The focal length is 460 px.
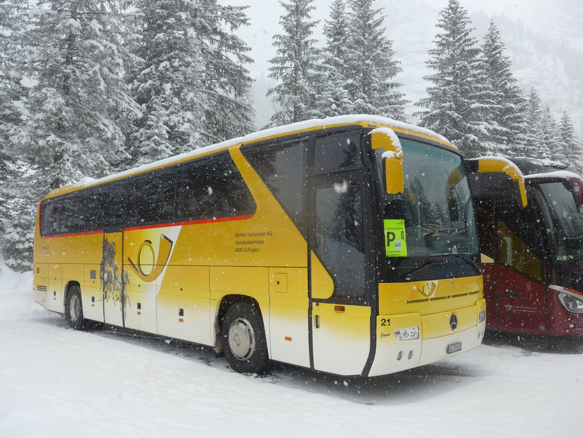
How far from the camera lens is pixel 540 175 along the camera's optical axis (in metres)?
8.52

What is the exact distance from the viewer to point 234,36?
1005 inches

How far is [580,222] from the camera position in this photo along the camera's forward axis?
8578mm

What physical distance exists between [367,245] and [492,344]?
5.28 metres

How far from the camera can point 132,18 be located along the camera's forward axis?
20.2m

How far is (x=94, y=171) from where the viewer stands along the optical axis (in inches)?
789

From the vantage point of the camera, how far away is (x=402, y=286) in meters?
5.47

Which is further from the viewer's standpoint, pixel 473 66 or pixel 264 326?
pixel 473 66

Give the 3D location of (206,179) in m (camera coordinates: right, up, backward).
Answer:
(-1.46, 0.67, -7.99)

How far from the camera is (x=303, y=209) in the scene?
20.4ft

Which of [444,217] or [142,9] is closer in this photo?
[444,217]

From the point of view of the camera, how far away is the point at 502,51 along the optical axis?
3112 centimetres

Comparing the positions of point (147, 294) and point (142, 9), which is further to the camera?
point (142, 9)

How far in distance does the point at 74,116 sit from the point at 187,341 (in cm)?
1396

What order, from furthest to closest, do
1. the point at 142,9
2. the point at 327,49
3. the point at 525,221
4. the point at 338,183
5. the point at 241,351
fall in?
the point at 327,49
the point at 142,9
the point at 525,221
the point at 241,351
the point at 338,183

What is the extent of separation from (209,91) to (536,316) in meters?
19.9

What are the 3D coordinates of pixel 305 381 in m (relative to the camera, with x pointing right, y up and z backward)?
(0.21, -2.40, -6.84)

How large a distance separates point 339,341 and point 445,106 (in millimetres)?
21520

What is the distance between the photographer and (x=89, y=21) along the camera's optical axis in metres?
19.7

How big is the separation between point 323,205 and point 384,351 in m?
1.94

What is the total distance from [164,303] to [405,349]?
5.14 m

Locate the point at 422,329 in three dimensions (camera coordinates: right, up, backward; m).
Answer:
(1.60, -1.34, -5.63)

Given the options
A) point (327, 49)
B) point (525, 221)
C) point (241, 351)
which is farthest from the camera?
point (327, 49)
